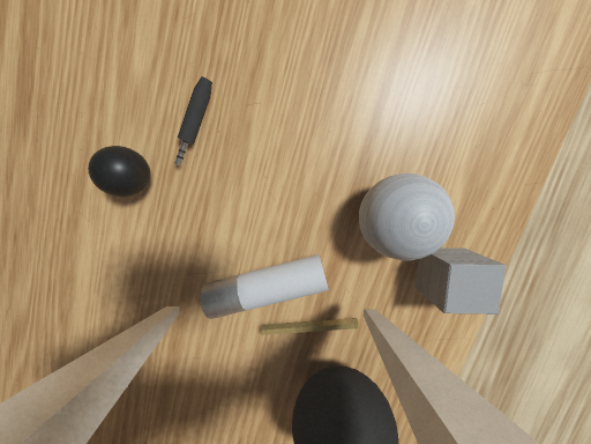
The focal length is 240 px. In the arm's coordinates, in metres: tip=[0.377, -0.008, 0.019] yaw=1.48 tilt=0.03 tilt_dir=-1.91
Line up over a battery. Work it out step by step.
Battery: pixel (263, 287)
Spot straight below the gripper: (273, 302)
Offset right in the image ≈ -0.006 m
Offset up in the image ≈ 0.010 m
Image right, in the arm's axes = (cos(yaw), sin(yaw)) = (cos(1.48), sin(1.48)) = (0.091, 0.996)
Image up, in the arm's axes = (-sin(yaw), cos(yaw)) = (-0.996, 0.091)
Move = offset right * image right + offset up * image up = -0.006 * (0.091, 0.996) + 0.010 * (-0.996, 0.091) = (-0.011, -0.005) m
New position = tip + move = (0.377, -0.008) + (-0.011, -0.005) = (0.366, -0.013) m
Distance to move = sqrt((-0.011)^2 + (-0.005)^2) = 0.012 m
Lined up before the move (within 0.02 m)? 0.012 < 0.02, so yes
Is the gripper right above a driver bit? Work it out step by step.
Driver bit: pixel (309, 326)
Spot straight below the gripper: (273, 302)
Offset right in the image ≈ 0.021 m
Offset up in the image ≈ -0.022 m
Image right, in the arm's axes = (cos(yaw), sin(yaw)) = (cos(1.48), sin(1.48)) = (0.091, 0.996)
Image up, in the arm's axes = (-sin(yaw), cos(yaw)) = (-0.996, 0.091)
Move = offset right * image right + offset up * image up = 0.021 * (0.091, 0.996) + (-0.022) * (-0.996, 0.091) = (0.024, 0.019) m
New position = tip + move = (0.377, -0.008) + (0.024, 0.019) = (0.401, 0.011) m
Distance to move = sqrt(0.024^2 + 0.019^2) = 0.031 m
Lined up (within 0.02 m)? 0.031 >= 0.02, so no
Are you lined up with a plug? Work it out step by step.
Plug: pixel (194, 116)
Spot straight below the gripper: (273, 302)
Offset right in the image ≈ -0.044 m
Offset up in the image ≈ 0.098 m
Image right, in the arm's axes = (cos(yaw), sin(yaw)) = (cos(1.48), sin(1.48)) = (0.091, 0.996)
Image up, in the arm's axes = (-sin(yaw), cos(yaw)) = (-0.996, 0.091)
Move = offset right * image right + offset up * image up = -0.044 * (0.091, 0.996) + 0.098 * (-0.996, 0.091) = (-0.102, -0.035) m
New position = tip + move = (0.377, -0.008) + (-0.102, -0.035) = (0.275, -0.043) m
Distance to move = sqrt((-0.102)^2 + (-0.035)^2) = 0.108 m
Lined up (within 0.02 m)? 0.108 >= 0.02, so no
